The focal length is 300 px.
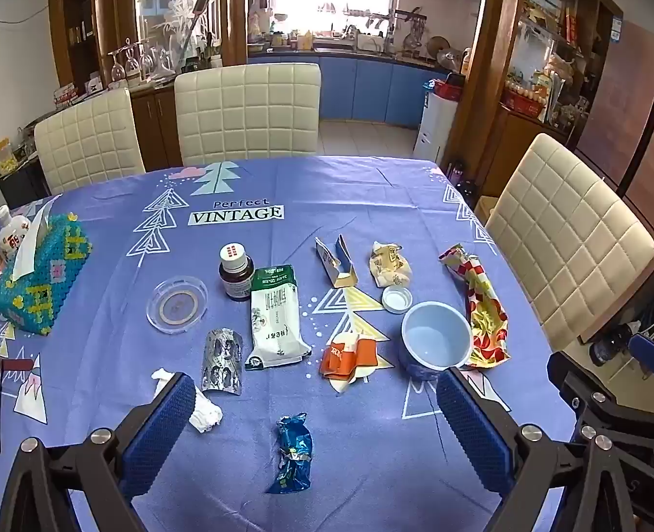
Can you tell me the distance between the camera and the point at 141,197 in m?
0.527

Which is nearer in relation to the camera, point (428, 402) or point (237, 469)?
point (237, 469)

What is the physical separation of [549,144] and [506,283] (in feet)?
1.236

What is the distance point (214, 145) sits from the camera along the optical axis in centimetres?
74.6

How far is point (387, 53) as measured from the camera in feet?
8.919

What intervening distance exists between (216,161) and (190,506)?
0.807m

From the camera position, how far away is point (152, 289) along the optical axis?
0.373m

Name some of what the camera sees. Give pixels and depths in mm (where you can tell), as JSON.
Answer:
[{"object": "brown bottle", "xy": [235, 270], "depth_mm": 341}, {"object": "red-yellow wrapper", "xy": [481, 307], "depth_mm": 370}, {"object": "blue foil wrapper", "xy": [292, 452], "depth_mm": 229}, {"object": "blue bowl", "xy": [435, 338], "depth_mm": 352}, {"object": "white-green pouch", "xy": [275, 323], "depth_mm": 325}, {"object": "crumpled tissue", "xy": [201, 405]}]

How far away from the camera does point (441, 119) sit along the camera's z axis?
6.025 feet

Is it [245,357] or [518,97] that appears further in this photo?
[518,97]

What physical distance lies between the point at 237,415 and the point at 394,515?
7.62 inches

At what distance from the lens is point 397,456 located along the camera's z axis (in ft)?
0.831

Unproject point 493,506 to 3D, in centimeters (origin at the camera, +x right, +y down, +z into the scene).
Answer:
(18.7, 25.6, 20.6)

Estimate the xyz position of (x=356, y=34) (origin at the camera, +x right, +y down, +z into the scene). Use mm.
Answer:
(348, -2562, 2560)

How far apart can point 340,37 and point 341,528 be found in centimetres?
363.3

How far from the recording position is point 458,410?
0.297ft

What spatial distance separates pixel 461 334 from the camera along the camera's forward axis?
1.043 ft

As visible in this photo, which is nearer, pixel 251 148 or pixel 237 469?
pixel 237 469
